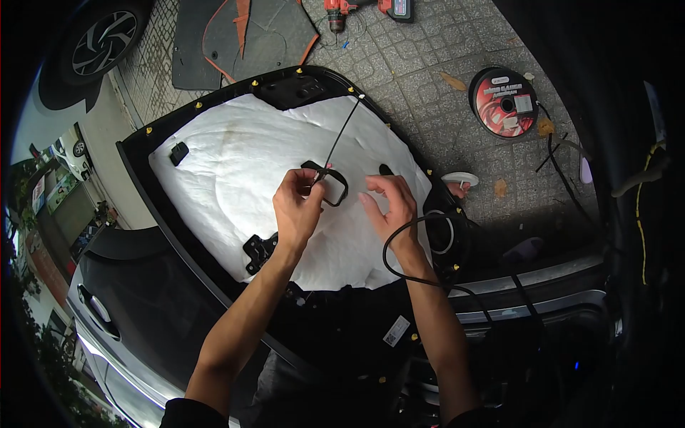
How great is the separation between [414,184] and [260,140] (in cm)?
39.5

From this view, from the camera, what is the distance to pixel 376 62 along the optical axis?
541 millimetres

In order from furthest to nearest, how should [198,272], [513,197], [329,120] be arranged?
1. [513,197]
2. [329,120]
3. [198,272]

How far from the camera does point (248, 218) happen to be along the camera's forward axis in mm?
385

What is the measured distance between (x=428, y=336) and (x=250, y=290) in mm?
297

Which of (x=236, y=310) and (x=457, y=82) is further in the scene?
(x=457, y=82)

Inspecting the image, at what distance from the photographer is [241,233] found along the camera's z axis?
0.384m

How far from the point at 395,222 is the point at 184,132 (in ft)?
1.652

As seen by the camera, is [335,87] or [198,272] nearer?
[198,272]

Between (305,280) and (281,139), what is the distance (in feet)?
0.917

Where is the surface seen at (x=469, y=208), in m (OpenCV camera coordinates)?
(0.506, -0.044, 0.766)

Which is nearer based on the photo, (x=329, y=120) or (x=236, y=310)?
(x=236, y=310)

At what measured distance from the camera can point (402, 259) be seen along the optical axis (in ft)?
1.115

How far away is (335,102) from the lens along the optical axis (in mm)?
504

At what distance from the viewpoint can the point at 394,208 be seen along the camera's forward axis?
12.08 inches

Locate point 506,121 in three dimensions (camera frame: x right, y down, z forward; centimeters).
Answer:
(44.9, -26.6, 43.0)

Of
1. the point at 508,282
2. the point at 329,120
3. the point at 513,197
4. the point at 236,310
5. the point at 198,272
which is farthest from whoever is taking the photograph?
the point at 513,197

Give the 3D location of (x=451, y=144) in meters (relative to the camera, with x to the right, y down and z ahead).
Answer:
(0.367, -0.249, 0.637)

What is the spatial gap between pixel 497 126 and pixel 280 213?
0.594m

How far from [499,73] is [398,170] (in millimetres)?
402

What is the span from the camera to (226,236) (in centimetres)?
37.5

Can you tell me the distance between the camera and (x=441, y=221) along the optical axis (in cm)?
65.1

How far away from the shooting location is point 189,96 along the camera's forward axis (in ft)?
2.886
